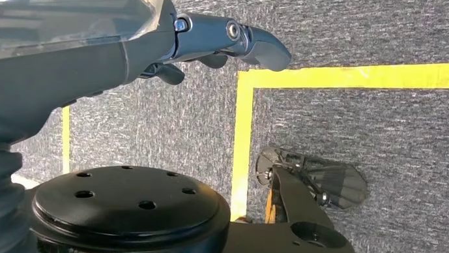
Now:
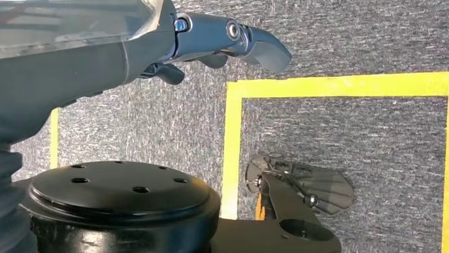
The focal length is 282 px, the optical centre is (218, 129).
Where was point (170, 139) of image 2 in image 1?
[180, 129]
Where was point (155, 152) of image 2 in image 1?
[165, 141]
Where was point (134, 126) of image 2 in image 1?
[144, 115]
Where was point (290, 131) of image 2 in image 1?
[302, 123]
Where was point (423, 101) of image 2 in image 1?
[446, 94]
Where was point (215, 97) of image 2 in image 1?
[226, 87]
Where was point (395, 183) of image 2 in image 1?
[410, 179]
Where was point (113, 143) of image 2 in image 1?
[123, 131]
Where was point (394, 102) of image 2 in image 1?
[414, 95]
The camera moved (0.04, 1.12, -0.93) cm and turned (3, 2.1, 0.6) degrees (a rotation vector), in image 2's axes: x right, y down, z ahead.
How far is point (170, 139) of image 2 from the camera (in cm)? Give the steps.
Same point in image 1: (180, 129)
Lens distortion: small
With the camera's turn undone = (180, 129) rotated by (-3, -2.1, -0.6) degrees = (169, 144)
Shift in y = 144 − 139 = 5 px, too small to triangulate
Depth ≈ 68.9 cm
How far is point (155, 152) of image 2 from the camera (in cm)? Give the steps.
Same point in image 1: (165, 141)
Lens distortion: small
With the camera's turn undone = (165, 141) rotated by (-3, -2.1, -0.6) degrees = (154, 157)
Shift in y = 157 − 152 = 5 px, too small to triangulate
Depth ≈ 70.8 cm
